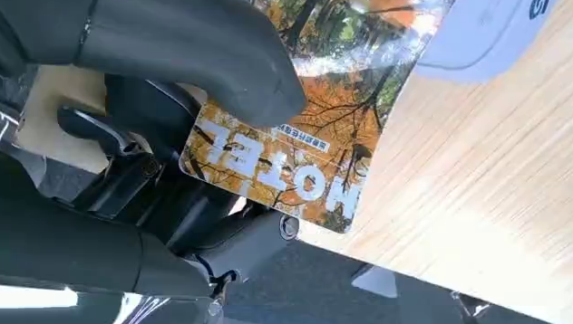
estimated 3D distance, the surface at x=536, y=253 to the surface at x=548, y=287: 2.4 inches
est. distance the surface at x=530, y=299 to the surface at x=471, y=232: 5.3 inches
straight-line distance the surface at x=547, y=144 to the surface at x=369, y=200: 3.9 inches
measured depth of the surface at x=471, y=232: 9.7 inches
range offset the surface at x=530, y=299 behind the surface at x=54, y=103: 7.2 inches
